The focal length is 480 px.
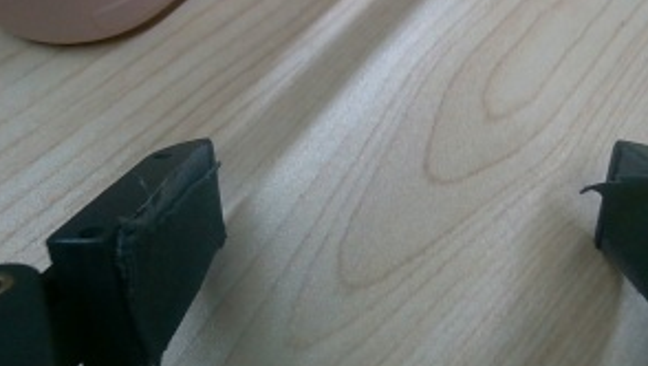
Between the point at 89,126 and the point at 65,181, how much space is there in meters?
0.01

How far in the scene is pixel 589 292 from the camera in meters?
0.09

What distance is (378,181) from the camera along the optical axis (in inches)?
4.16

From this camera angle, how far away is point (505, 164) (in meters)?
0.10

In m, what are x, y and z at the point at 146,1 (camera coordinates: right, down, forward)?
(-0.042, -0.044, 0.120)

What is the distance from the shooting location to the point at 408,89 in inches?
4.49

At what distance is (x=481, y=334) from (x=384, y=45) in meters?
0.07

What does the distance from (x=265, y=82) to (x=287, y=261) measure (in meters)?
0.04

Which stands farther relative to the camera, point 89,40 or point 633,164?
point 89,40

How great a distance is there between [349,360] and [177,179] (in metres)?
0.05

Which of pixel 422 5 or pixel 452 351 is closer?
pixel 452 351

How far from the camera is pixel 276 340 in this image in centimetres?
9.5

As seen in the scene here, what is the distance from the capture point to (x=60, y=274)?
0.213ft

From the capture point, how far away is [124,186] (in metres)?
0.08

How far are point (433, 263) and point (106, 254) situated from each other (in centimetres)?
6.1

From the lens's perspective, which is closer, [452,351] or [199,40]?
[452,351]

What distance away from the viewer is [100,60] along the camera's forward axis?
125mm

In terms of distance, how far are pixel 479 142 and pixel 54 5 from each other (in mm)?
100

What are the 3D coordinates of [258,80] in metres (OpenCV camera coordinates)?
(-0.015, -0.025, 0.119)

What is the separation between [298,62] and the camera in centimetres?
12.0

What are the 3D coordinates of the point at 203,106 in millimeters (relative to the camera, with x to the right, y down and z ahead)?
(-28, -18, 117)
